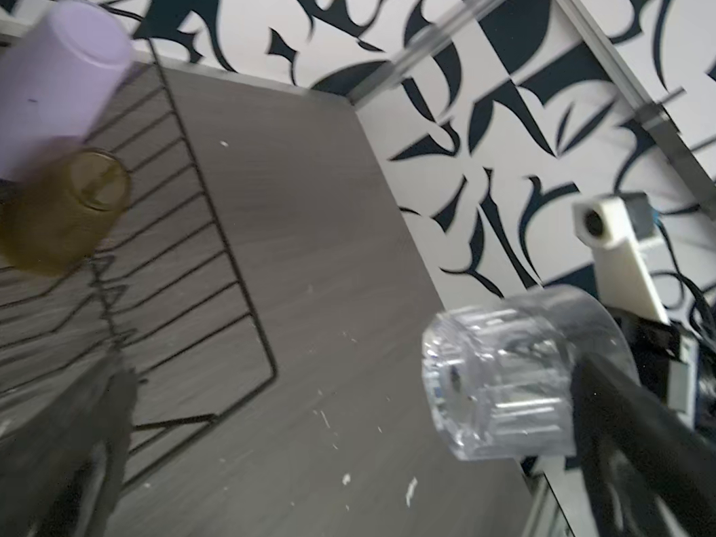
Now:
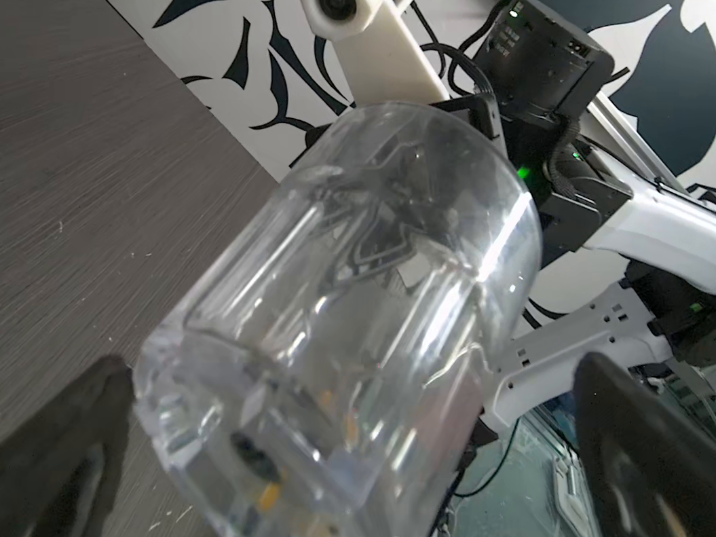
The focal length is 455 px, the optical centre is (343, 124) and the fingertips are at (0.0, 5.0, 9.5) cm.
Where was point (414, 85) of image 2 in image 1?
[639, 302]
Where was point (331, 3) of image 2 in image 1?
[591, 225]
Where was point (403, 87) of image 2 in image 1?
[631, 301]
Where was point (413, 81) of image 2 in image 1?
[639, 300]
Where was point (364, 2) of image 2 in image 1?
[608, 231]
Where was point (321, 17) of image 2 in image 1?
[584, 231]
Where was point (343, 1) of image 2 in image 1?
[597, 225]
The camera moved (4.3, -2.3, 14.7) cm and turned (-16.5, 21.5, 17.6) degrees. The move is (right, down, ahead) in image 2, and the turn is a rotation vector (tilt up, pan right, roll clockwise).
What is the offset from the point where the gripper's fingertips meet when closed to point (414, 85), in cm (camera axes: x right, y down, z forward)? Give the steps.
Same point in image 1: (639, 302)
Lens distortion: small, but non-square pixels can throw off triangulation
Estimated depth ≈ 22.0 cm
Right of the camera = (x − centre x) × depth / focal length = (414 − 343) × 22.0 / 455 = 3.4 cm
Down from the camera = (y − centre y) × depth / focal length = (85 − 124) × 22.0 / 455 = -1.9 cm
Offset = (right, down, depth) − fingertips = (3.4, -1.9, 22.0) − (0.0, 5.0, 9.5) = (3.4, -6.9, 12.5) cm
Would the fingertips close on that exact spot? no
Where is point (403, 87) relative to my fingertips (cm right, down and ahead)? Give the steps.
Same point in image 1: (631, 301)
Lens distortion: small, but non-square pixels can throw off triangulation
Estimated depth ≈ 22.2 cm
Right of the camera = (x − centre x) × depth / focal length = (403 − 343) × 22.2 / 455 = 2.9 cm
Down from the camera = (y − centre y) × depth / focal length = (87 − 124) × 22.2 / 455 = -1.8 cm
Offset = (right, down, depth) − fingertips = (2.9, -1.8, 22.2) − (0.0, 5.0, 9.5) = (2.9, -6.8, 12.7) cm
Would the fingertips close on that exact spot? no
